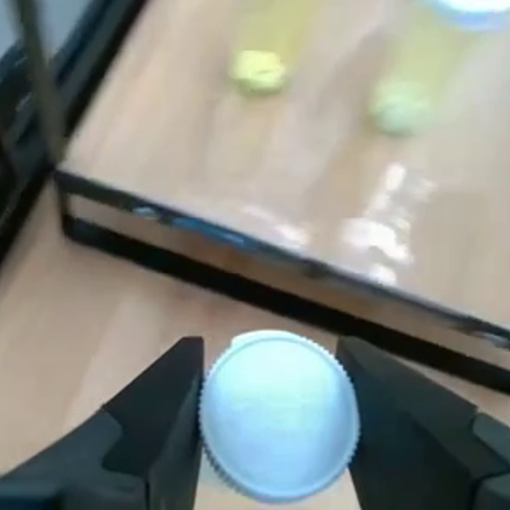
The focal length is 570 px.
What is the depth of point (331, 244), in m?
0.196
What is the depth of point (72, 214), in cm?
21.6
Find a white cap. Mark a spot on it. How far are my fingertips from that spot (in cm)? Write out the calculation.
Where the fingertips would meet: at (269, 374), depth ≈ 10.9 cm
White cap: at (279, 409), depth ≈ 8.9 cm
Ahead = object depth − fingertip depth = 8.9 − 10.9 = -2.0 cm
Right of the fingertips ≈ 0.0 cm
Down from the fingertips ≈ 0.2 cm
Distance = √(ahead² + right² + down²) = √((-2.0)² + 0.0² + 0.2²) = 2.0 cm
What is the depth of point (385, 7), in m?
0.252
